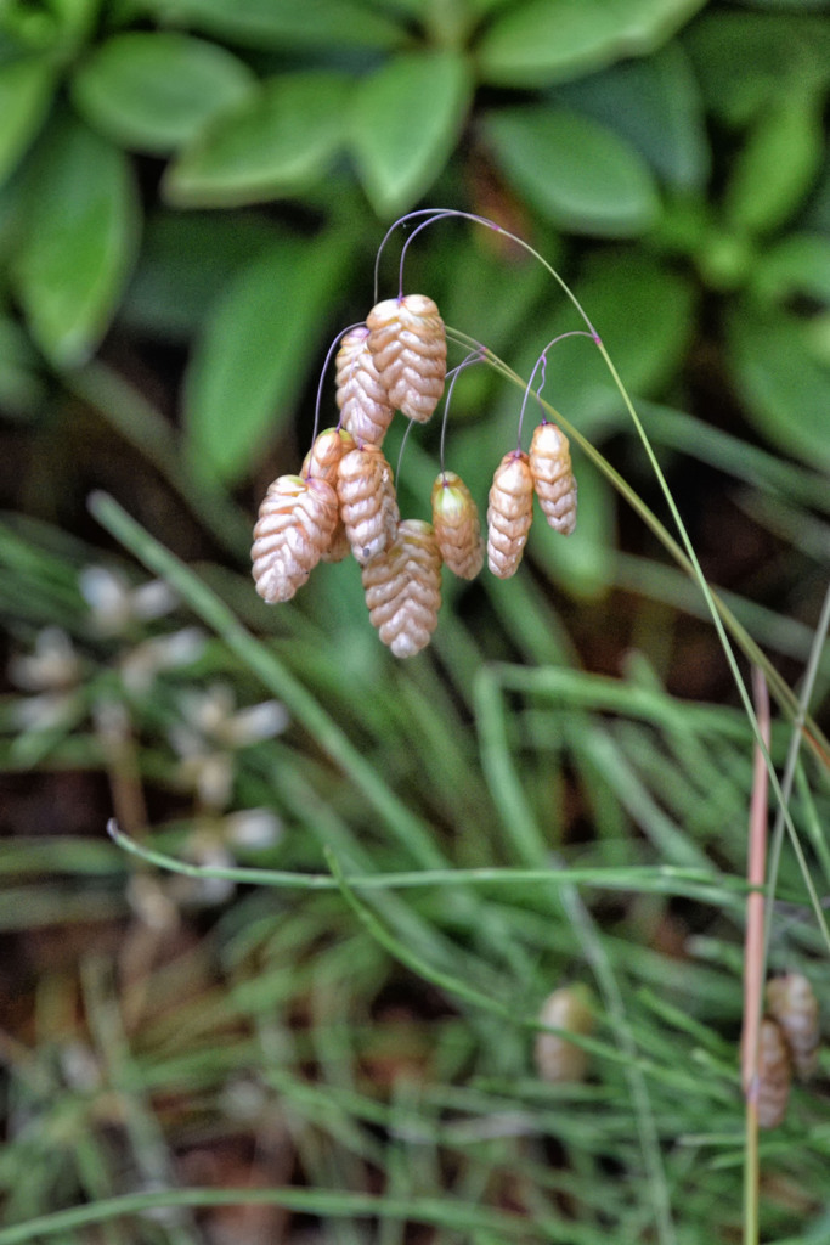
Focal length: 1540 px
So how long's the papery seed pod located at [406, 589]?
approx. 1.5 centimetres

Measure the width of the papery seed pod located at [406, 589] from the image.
approx. 0.9 centimetres

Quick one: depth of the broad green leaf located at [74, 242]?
approx. 27.2 centimetres

